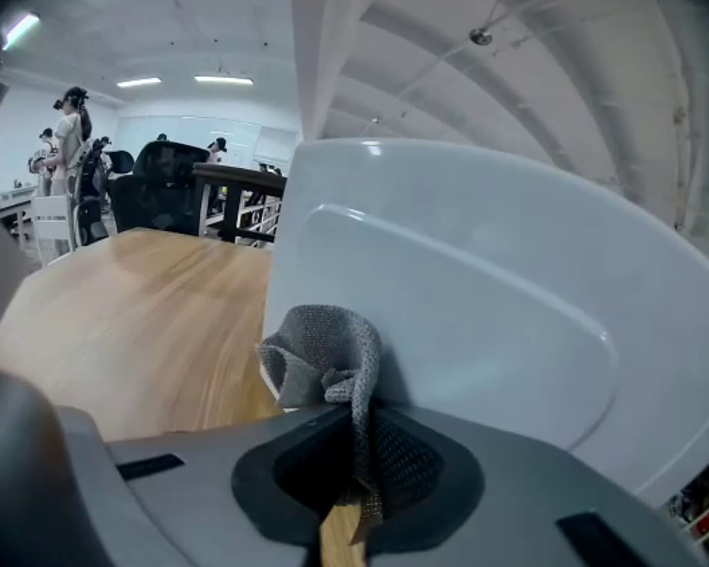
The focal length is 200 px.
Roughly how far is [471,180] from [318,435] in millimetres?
118

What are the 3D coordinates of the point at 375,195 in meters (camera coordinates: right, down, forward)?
(0.010, -0.043, 0.096)

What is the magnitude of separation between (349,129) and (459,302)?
6.40 m

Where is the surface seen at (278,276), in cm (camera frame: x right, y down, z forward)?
(-6.2, -0.6, 16.3)

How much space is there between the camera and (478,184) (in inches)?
2.53

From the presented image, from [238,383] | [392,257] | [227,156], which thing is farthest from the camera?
[227,156]

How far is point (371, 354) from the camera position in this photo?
100 mm

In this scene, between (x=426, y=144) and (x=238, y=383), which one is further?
(x=238, y=383)

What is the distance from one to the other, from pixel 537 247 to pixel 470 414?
0.07m

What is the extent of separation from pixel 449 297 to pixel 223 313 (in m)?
0.38

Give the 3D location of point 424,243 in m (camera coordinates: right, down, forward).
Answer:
(0.028, -0.016, 0.079)

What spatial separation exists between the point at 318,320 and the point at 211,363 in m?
0.22

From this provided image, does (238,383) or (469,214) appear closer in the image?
(469,214)

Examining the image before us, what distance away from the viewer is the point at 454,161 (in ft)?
0.23

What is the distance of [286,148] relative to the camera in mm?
4510

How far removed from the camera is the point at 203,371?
0.697 ft

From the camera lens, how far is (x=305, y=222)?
13.3 cm

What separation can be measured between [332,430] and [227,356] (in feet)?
0.79

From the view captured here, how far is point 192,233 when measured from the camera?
0.73 m

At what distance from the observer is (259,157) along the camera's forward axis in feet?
14.53

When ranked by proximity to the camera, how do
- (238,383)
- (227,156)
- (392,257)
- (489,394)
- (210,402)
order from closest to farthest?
(489,394)
(392,257)
(210,402)
(238,383)
(227,156)

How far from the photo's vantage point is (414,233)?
8.2 centimetres

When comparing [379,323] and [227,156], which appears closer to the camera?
[379,323]
